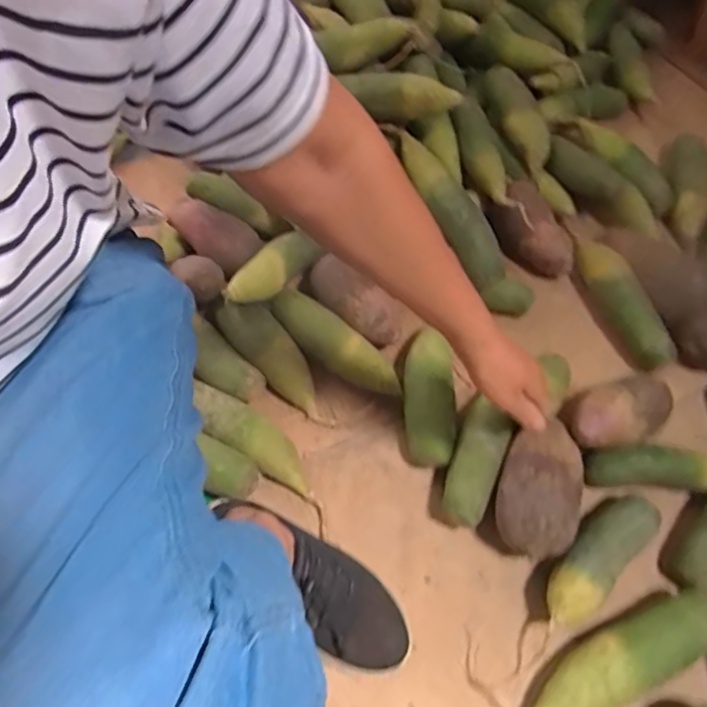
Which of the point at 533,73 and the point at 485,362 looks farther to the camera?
the point at 533,73

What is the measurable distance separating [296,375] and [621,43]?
2.853 ft

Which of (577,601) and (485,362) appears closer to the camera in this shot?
(485,362)

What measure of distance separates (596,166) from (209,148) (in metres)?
0.727

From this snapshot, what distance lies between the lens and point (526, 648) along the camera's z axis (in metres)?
0.619

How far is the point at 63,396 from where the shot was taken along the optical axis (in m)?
0.286

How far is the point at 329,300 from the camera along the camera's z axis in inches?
29.75

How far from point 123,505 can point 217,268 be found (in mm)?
542

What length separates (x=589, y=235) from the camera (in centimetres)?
89.6

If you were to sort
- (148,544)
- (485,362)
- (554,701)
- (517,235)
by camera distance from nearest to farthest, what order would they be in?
(148,544) < (485,362) < (554,701) < (517,235)

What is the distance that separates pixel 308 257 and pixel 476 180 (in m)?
0.254

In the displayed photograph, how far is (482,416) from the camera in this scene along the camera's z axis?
2.256 feet

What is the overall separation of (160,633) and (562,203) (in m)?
0.817

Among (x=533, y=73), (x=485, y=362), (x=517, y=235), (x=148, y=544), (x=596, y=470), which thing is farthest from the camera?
(x=533, y=73)

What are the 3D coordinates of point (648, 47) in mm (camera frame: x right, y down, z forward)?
(528, -549, 1088)

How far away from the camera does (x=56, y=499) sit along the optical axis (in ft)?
0.785

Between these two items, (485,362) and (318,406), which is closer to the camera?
(485,362)

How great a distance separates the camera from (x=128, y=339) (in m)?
0.344

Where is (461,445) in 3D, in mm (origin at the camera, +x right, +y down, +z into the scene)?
(118, 101, 669)

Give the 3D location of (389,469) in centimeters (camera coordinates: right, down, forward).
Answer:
(4.2, 13.4, 70.1)

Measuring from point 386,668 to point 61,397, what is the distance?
0.451 m

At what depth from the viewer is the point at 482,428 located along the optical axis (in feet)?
2.231

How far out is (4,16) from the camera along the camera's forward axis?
0.648 feet
